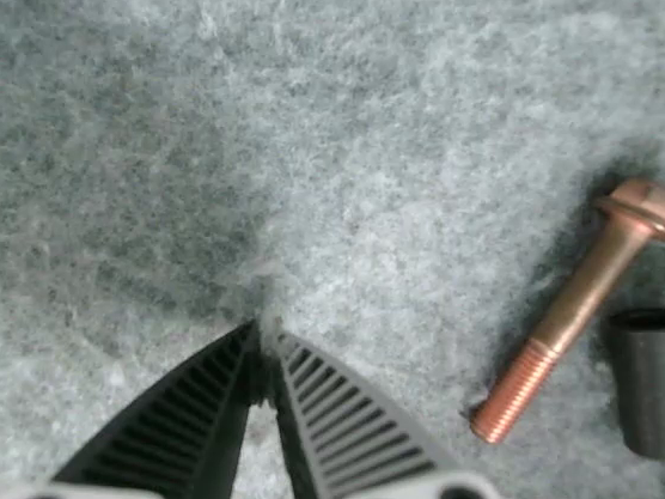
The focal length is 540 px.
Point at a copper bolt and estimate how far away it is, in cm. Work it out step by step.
Position in the image: (571, 316)
Edges: (476, 408), (661, 185)
Size in pixels = √((661 - 476)² + (408 - 185)²) = 290 px
True size ≈ 7.1 cm
Distance = focal length × true size / size in pixels = 540 × 7.1 / 290 = 13.2 cm
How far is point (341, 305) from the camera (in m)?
0.14
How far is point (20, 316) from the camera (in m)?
0.14
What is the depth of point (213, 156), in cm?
13.5
